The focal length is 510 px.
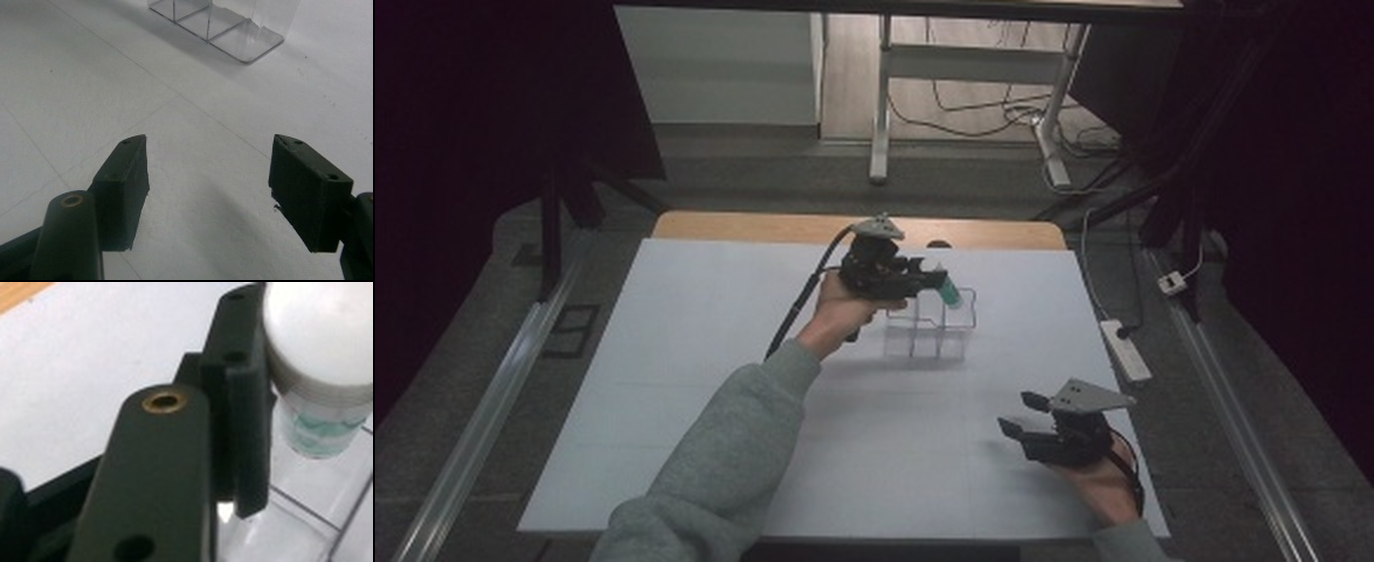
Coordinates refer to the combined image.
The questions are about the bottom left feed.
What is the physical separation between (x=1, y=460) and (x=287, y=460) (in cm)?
14.7

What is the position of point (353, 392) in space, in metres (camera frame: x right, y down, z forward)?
(0.031, -0.005, 0.090)

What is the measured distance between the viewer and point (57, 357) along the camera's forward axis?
321 mm

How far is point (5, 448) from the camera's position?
0.281m

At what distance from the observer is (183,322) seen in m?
0.348

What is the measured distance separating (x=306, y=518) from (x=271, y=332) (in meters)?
0.192

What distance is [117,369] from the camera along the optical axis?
31.9cm

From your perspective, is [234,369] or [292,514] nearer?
[234,369]

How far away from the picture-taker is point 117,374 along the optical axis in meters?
0.316

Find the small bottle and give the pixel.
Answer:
(332, 402)

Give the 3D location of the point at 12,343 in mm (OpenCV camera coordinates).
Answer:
(-100, -47, 325)

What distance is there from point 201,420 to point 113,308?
0.950 feet

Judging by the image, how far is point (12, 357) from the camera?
0.319 meters

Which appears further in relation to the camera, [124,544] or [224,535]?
[224,535]

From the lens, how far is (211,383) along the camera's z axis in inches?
3.34

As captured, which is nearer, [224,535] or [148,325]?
[224,535]

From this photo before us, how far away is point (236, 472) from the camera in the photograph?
0.293ft

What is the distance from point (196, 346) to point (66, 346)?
0.079 metres
